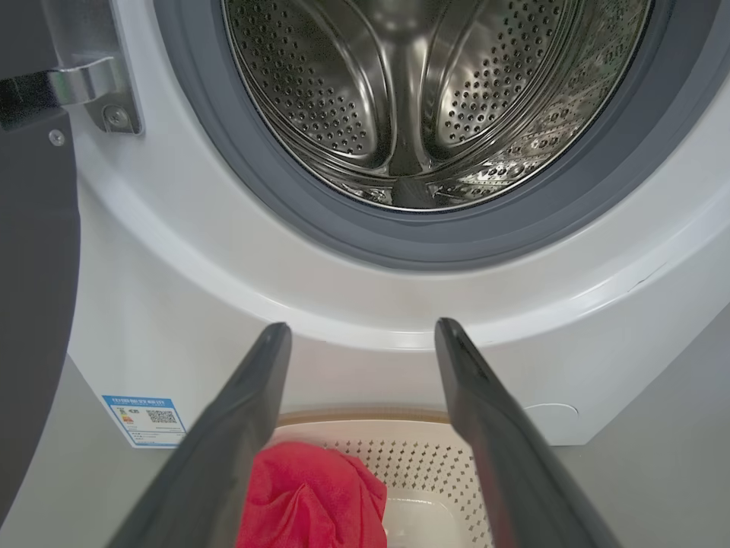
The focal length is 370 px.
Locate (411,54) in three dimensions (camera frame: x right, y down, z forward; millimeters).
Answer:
(56, -265, 436)

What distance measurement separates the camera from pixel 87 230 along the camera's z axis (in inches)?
8.26

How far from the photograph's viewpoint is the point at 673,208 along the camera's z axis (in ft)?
0.794

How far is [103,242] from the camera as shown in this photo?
0.215m

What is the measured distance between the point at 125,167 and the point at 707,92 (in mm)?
329

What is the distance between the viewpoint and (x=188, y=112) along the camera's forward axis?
0.188 metres

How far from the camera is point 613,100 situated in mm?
246

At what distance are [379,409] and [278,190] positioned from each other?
0.226 m

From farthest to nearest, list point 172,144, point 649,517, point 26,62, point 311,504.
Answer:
point 649,517 > point 311,504 > point 172,144 > point 26,62

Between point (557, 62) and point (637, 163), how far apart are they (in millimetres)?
298

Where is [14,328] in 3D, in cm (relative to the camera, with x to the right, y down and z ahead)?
(-14.1, 2.2, 14.7)

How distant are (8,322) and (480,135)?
51.0cm

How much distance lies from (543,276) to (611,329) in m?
0.083

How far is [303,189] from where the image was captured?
0.727 ft

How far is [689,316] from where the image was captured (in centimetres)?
29.6

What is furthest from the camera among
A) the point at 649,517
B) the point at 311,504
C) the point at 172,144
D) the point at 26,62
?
the point at 649,517

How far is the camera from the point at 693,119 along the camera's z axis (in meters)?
0.207

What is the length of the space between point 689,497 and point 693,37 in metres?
0.510

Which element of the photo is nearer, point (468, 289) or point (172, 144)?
point (172, 144)

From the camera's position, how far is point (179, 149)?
0.200 metres

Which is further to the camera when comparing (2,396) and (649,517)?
(649,517)

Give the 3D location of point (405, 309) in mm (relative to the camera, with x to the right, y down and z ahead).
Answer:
(32, 27, 292)
